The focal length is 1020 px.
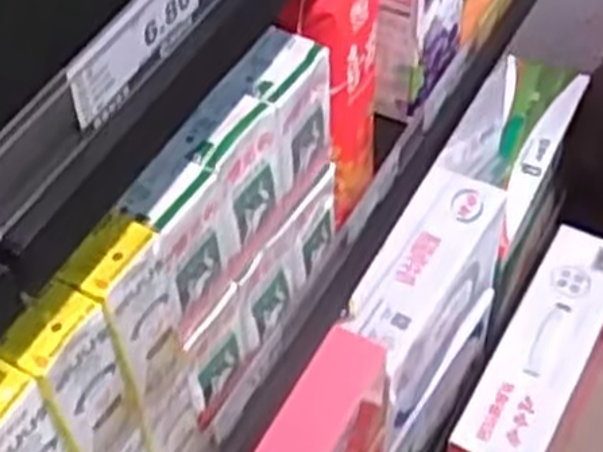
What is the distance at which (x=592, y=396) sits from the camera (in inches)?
61.12

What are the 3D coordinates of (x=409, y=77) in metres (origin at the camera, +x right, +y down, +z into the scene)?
(0.092, -0.127, 0.877)

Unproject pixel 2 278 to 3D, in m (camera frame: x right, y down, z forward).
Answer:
(-0.114, 0.020, 0.383)

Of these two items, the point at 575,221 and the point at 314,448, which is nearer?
the point at 314,448

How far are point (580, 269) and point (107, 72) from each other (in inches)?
42.43

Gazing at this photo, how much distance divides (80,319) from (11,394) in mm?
49

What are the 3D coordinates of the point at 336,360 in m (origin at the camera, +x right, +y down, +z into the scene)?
(0.030, 0.118, 0.910)

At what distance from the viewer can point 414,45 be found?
842 millimetres

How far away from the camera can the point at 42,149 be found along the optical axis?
0.418 meters

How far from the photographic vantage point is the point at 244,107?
634 mm

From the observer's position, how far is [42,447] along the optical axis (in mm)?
505

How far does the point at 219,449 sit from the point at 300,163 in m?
0.212

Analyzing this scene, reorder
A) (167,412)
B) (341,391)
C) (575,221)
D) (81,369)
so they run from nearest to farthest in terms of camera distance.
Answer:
(81,369) < (167,412) < (341,391) < (575,221)

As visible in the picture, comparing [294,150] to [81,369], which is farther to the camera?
[294,150]

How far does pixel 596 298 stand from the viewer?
1.365 meters

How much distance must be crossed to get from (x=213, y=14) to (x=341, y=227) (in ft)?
1.168

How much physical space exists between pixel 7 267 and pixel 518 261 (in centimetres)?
114.9

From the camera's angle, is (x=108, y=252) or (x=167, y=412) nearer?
(x=108, y=252)

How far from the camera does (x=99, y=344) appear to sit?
520mm

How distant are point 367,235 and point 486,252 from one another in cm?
32.5

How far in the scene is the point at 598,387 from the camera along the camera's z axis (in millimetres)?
1551

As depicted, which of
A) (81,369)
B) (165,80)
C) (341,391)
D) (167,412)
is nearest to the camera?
(165,80)

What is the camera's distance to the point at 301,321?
78.5 centimetres
